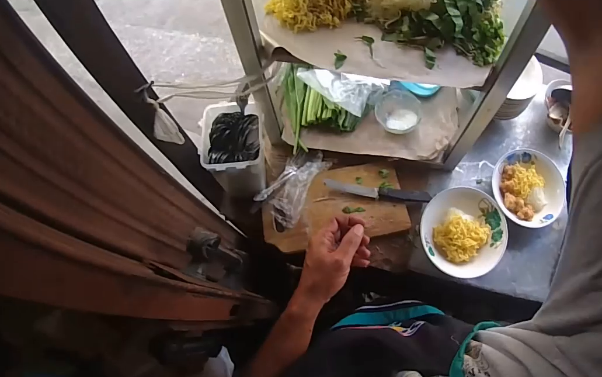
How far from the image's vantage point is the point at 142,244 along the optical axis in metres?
0.398

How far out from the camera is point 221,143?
602 millimetres

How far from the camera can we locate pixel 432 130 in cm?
70.9

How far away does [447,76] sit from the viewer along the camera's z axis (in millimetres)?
461

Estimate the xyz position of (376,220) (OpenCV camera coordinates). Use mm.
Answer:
(144, 63, 686)

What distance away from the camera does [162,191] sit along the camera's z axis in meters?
0.423

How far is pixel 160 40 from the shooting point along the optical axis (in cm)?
274.6

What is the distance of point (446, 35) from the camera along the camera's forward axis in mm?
460

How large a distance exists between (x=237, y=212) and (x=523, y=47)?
600mm

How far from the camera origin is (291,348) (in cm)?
47.4

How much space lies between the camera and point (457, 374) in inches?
8.80

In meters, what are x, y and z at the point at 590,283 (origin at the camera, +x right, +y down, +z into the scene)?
(0.156, 0.061, 0.146)

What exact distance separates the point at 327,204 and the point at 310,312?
270 millimetres

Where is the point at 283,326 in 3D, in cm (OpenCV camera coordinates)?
(-2.6, 19.4, 48.0)
